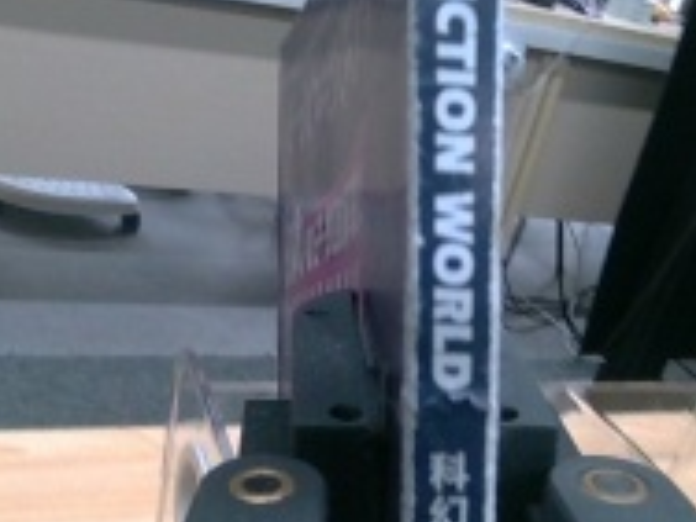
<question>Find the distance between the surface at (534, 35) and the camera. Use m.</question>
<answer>Roughly 1.610 meters</answer>
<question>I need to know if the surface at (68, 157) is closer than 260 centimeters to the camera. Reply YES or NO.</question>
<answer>YES</answer>
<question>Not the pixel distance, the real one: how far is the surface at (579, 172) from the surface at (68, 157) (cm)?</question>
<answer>Roughly 107.3 centimeters</answer>
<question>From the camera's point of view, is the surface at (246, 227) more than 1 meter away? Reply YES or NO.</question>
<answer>YES</answer>
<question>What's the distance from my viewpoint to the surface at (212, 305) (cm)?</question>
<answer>Roughly 181.9 centimeters</answer>
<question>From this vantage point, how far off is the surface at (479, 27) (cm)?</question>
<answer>Roughly 6.6 centimeters</answer>
